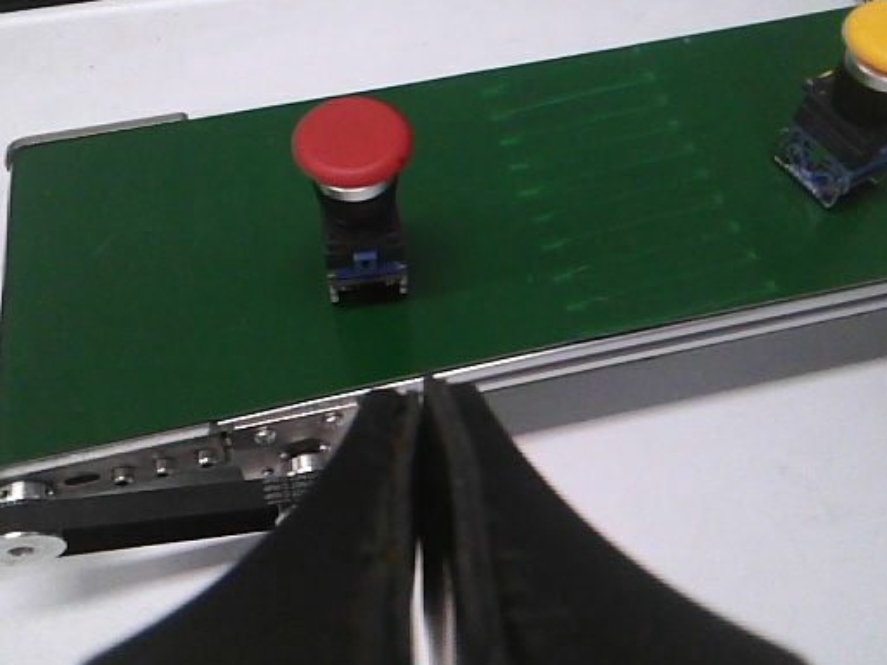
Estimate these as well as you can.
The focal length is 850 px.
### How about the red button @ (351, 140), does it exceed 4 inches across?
No

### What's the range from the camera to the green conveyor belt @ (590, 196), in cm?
Approximately 35 centimeters

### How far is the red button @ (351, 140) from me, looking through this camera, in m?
Approximately 0.27 meters

